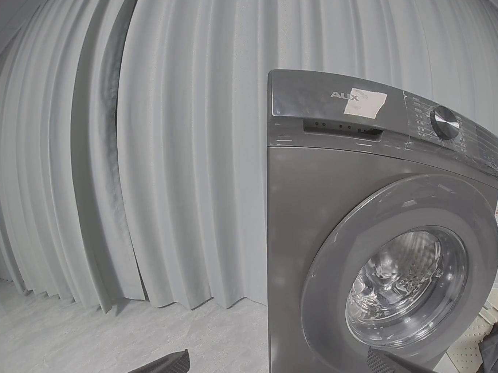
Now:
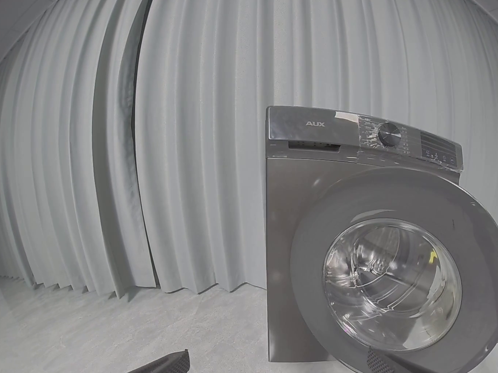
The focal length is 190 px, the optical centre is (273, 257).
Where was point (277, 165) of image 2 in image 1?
[283, 156]
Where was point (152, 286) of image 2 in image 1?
[141, 298]
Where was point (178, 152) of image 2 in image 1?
[165, 147]
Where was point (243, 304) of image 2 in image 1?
[241, 324]
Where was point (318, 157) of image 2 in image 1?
[350, 147]
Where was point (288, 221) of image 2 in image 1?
[300, 244]
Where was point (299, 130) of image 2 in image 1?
[320, 103]
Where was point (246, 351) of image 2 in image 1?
out of view
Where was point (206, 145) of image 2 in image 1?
[197, 139]
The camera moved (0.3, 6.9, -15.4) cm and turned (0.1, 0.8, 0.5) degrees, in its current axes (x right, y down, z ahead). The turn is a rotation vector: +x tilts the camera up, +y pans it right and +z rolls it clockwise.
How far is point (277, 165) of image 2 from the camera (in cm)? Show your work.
Same point in image 1: (283, 156)
Lens distortion: too large to triangulate
Estimated depth ~ 40.7 cm
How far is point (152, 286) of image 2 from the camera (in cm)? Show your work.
Same point in image 1: (141, 298)
Lens distortion: too large to triangulate
Estimated depth ~ 111.1 cm
